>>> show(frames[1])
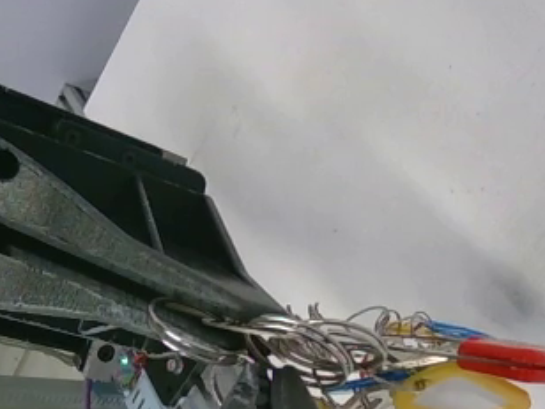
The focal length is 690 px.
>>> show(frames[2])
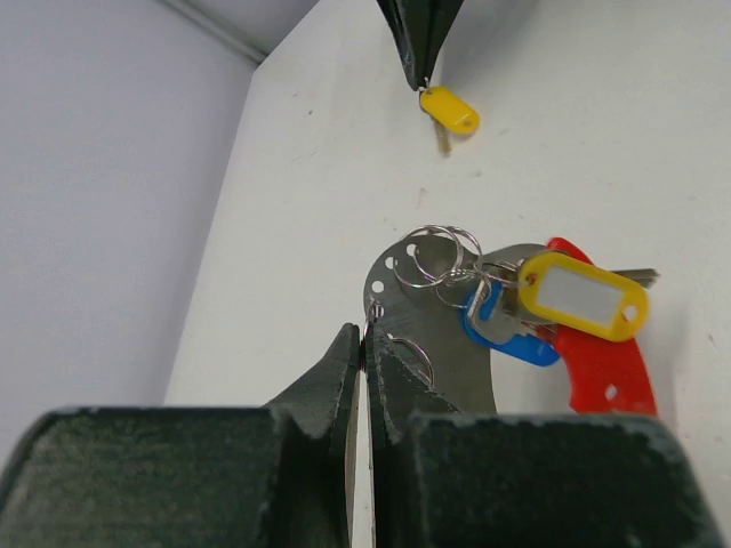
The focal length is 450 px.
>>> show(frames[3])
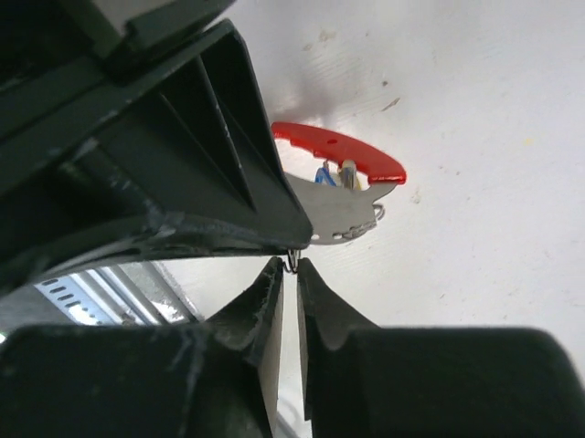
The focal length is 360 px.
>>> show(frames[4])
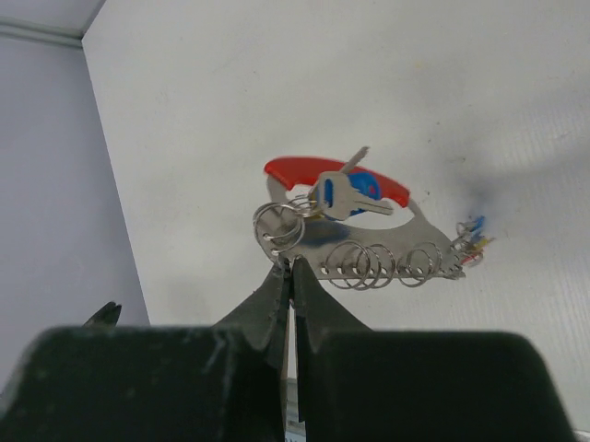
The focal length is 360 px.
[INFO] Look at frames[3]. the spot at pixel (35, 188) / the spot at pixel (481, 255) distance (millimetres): 366
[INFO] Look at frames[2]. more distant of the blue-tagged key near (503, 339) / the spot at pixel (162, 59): spot at pixel (162, 59)
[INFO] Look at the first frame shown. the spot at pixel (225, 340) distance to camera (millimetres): 170
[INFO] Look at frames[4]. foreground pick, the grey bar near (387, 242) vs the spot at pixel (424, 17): grey bar near (387, 242)
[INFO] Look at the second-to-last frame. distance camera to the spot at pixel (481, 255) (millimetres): 344
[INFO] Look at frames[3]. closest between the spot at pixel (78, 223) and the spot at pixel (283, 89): spot at pixel (78, 223)
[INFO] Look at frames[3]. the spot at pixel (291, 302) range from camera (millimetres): 366
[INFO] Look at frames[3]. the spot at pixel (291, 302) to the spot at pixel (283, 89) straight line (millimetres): 211
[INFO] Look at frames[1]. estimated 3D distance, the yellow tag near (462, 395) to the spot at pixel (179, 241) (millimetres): 95
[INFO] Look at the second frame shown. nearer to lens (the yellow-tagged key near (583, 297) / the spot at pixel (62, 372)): yellow-tagged key near (583, 297)
